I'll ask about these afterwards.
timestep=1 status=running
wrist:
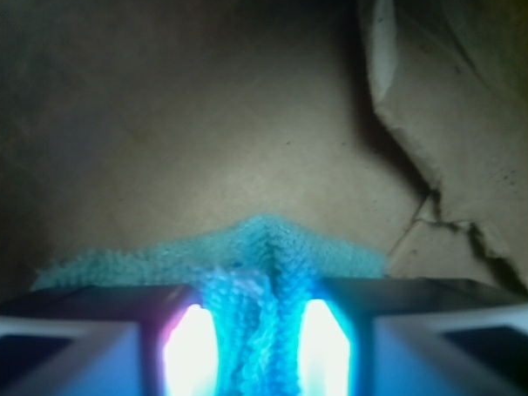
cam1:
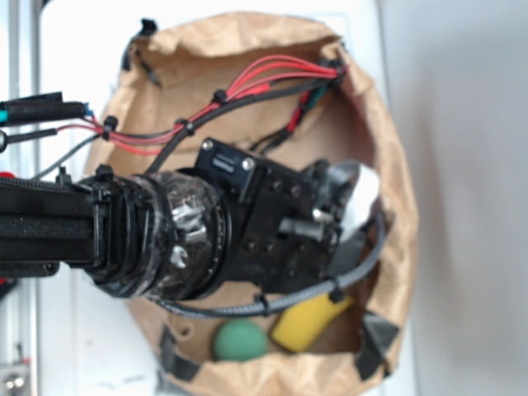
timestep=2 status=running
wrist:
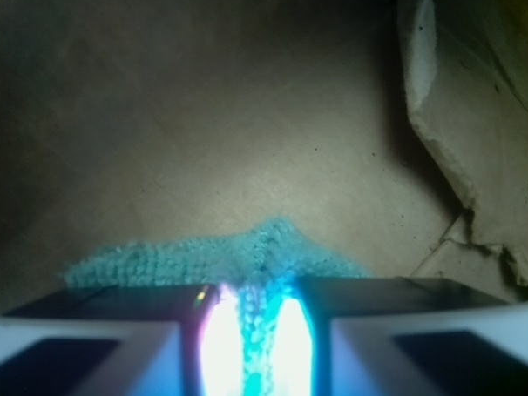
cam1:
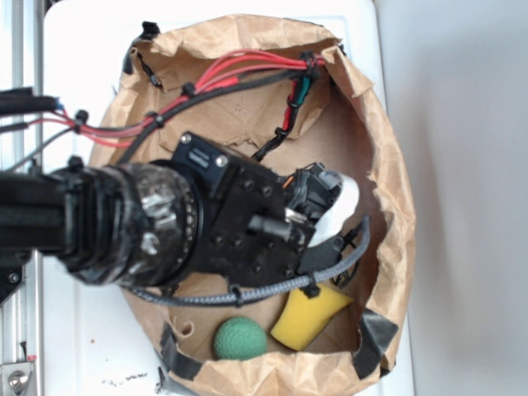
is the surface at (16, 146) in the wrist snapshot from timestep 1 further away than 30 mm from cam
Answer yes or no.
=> yes
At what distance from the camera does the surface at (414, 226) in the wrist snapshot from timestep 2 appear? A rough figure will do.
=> 73 mm
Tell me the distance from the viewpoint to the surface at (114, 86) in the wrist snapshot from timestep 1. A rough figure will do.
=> 64 mm
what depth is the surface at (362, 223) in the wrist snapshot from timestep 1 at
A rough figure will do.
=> 78 mm
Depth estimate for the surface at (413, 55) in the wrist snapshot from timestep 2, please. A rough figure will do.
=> 61 mm
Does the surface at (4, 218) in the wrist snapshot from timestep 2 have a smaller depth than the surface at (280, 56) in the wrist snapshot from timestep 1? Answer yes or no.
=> yes
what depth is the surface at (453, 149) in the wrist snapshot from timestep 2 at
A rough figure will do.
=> 74 mm
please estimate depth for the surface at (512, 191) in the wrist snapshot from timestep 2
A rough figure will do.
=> 78 mm
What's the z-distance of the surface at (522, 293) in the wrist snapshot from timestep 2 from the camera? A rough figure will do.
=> 72 mm
